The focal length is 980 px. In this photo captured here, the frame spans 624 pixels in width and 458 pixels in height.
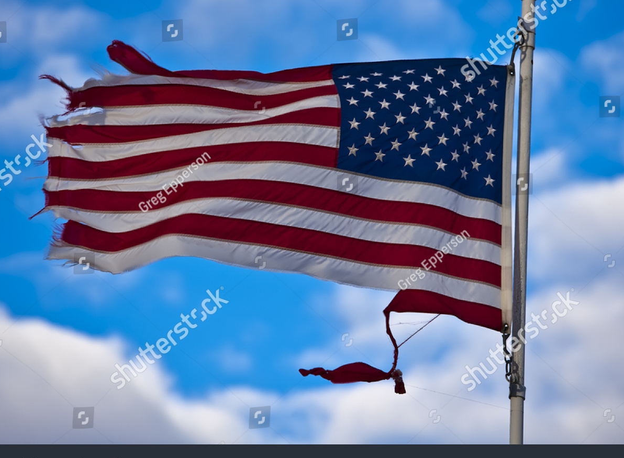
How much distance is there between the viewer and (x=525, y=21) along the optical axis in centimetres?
1450

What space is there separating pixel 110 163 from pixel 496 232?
634 cm

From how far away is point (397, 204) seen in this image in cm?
1487

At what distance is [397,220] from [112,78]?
542cm

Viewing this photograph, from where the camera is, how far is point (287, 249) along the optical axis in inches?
585

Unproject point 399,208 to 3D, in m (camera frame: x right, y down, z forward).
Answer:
(1.33, -0.31, 14.84)

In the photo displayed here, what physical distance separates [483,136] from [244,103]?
392 cm

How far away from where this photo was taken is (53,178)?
16.1m

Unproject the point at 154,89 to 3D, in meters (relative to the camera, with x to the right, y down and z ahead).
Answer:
(-2.62, -2.33, 16.33)

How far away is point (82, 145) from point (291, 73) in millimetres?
3614

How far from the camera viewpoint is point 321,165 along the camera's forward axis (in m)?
15.3

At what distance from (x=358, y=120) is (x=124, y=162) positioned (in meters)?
3.88

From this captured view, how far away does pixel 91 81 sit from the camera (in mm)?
16373

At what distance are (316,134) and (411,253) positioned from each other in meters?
2.52

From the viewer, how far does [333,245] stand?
14.7m

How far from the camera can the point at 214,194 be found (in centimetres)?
1523

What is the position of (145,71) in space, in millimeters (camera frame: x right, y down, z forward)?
(-2788, -2627, 16389)

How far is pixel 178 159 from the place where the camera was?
52.0 ft
